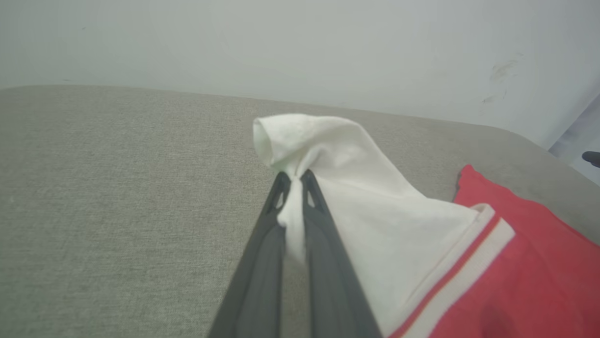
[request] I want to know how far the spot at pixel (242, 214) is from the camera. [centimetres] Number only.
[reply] 20.5
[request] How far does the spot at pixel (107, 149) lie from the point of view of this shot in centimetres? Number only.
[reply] 23.6
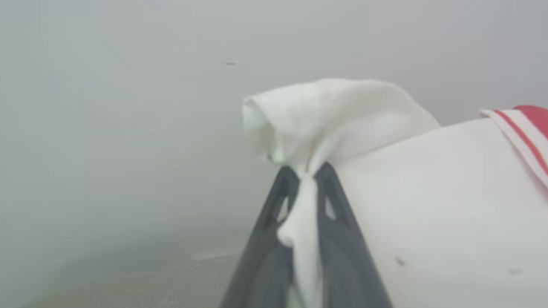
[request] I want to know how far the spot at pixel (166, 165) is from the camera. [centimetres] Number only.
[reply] 47.4
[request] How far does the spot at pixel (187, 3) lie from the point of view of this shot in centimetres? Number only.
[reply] 35.1
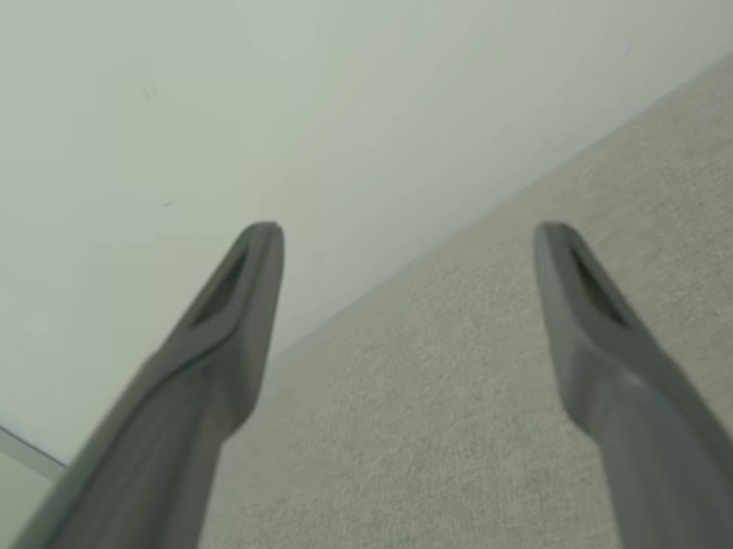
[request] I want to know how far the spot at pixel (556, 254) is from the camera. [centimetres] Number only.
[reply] 9.4
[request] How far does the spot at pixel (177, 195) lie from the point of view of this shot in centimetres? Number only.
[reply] 71.4
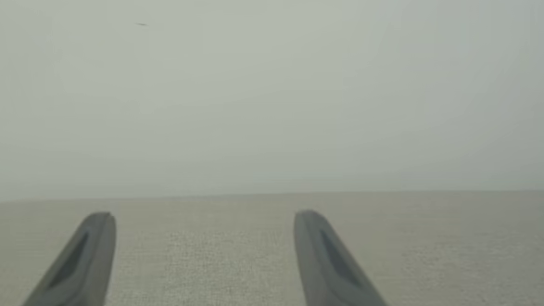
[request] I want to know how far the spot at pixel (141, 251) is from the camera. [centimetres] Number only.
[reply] 36.2
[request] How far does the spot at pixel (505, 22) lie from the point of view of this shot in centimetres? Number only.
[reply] 61.3
